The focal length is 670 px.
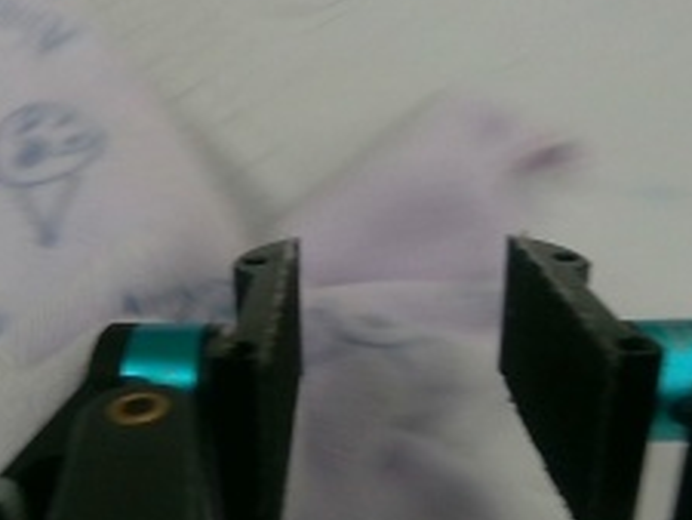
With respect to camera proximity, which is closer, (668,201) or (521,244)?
(521,244)

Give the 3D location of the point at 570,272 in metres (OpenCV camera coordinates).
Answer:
(0.031, 0.002, 0.092)

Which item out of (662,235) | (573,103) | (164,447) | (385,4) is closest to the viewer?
(164,447)

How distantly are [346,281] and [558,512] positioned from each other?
0.070 metres

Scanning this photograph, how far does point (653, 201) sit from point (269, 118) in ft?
0.352

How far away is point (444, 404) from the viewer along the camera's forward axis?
0.141 meters

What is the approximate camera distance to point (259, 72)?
20.8 cm

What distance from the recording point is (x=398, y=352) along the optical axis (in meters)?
0.155

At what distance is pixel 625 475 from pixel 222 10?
198 mm

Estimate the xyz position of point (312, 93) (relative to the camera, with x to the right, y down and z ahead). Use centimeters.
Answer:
(-1.0, -5.0, 20.1)

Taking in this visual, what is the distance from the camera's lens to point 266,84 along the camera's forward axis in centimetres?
20.5

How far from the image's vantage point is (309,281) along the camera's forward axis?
16.8 cm

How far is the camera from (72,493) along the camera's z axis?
56 millimetres

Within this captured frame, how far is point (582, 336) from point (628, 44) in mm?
148

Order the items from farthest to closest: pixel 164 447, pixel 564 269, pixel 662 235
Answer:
pixel 662 235 > pixel 564 269 > pixel 164 447

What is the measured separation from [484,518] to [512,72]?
5.02 inches

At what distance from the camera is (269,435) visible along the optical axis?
76 millimetres

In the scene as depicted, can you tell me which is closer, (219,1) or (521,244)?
(521,244)

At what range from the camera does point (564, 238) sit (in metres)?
0.166

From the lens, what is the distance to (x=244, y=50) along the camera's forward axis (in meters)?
0.213

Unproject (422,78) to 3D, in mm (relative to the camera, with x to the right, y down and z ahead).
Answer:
(23, -54, 198)

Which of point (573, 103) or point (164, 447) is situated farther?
point (573, 103)

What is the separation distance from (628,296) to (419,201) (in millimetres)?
56
